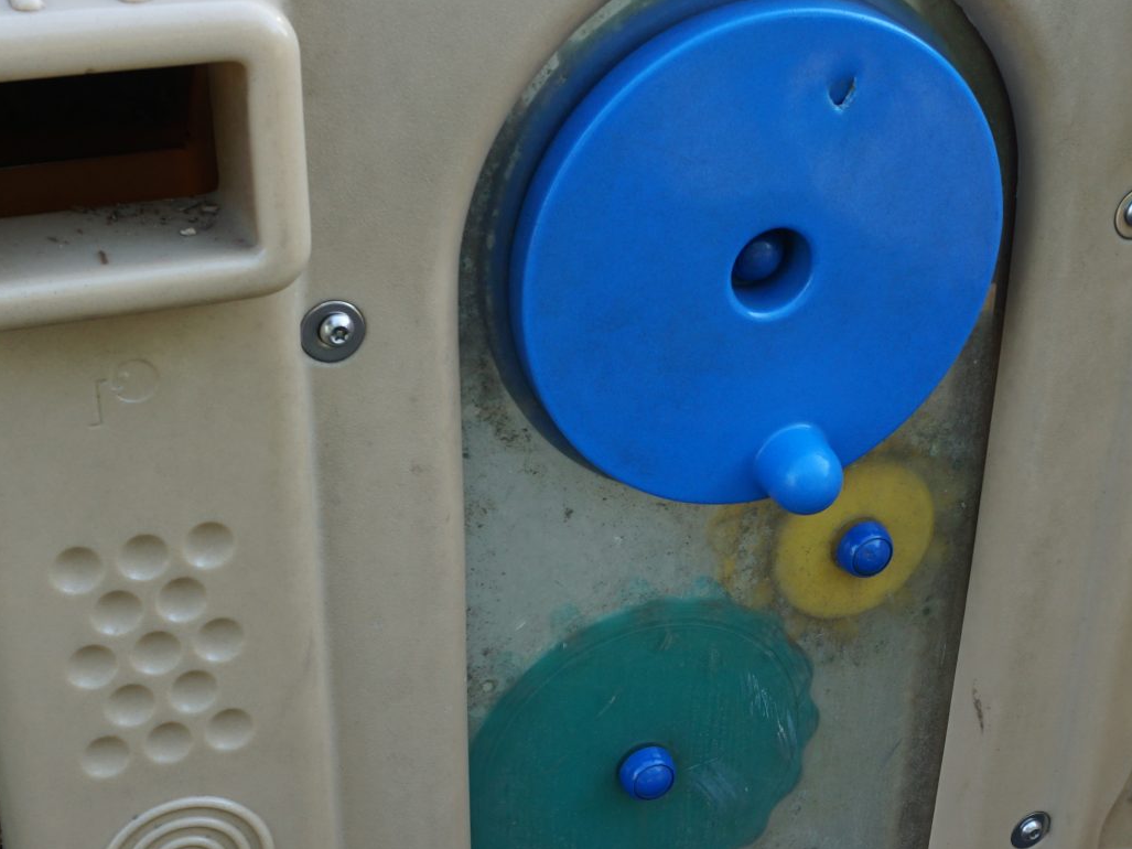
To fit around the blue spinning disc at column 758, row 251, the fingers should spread 0.9 feet.
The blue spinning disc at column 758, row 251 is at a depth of 4.7 feet.
